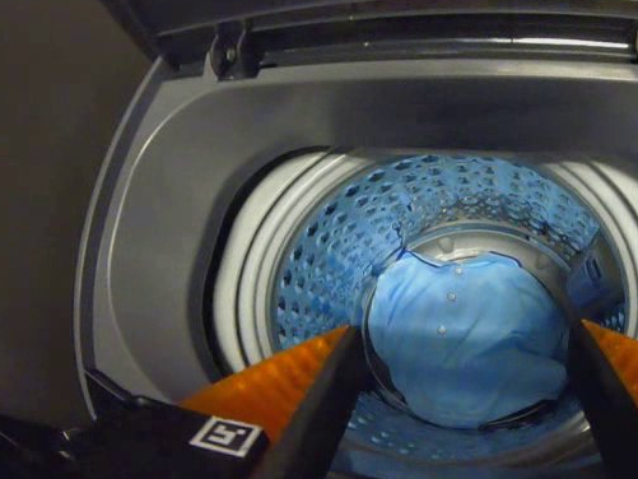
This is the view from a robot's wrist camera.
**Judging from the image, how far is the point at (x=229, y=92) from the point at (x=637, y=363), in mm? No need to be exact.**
229 mm

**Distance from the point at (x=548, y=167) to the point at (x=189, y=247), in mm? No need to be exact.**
215 mm

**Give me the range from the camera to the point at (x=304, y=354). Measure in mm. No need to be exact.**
146 mm

